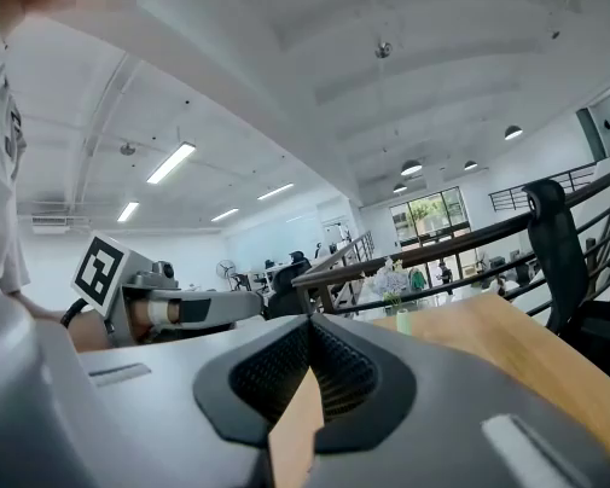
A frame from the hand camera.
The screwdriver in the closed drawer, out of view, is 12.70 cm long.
(1) Point (358, 166) further away than point (327, 180)? Answer in JSON.
Solution: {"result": true}
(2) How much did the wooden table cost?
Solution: Can't tell from the photo
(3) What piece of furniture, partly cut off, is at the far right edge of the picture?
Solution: An office chair
(4) Estimate the distance from the camera to point (462, 158). [feet] Answer in JSON.
Solution: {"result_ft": 16.1}
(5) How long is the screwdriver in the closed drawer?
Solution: The screwdriver is 12.70 cm long.
(6) Can you tell if point (257, 218) is more than 40 ft away from the camera? Answer in JSON.
Solution: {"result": false}
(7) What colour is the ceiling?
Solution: White
(8) Between point (346, 237) and the vase near (404, 323), what's closest to the camera? Answer in JSON.
Solution: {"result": "vase near (404, 323)"}
